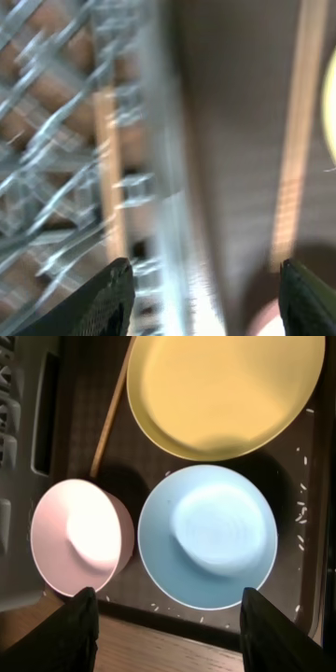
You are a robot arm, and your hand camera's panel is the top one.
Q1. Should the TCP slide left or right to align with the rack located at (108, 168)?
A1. Left, that's it.

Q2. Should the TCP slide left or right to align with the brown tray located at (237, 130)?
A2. Right, that's it.

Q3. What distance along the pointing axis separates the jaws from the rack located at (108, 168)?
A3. 0.124 metres from the fingertips.

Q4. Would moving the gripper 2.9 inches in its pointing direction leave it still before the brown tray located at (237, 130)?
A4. Yes

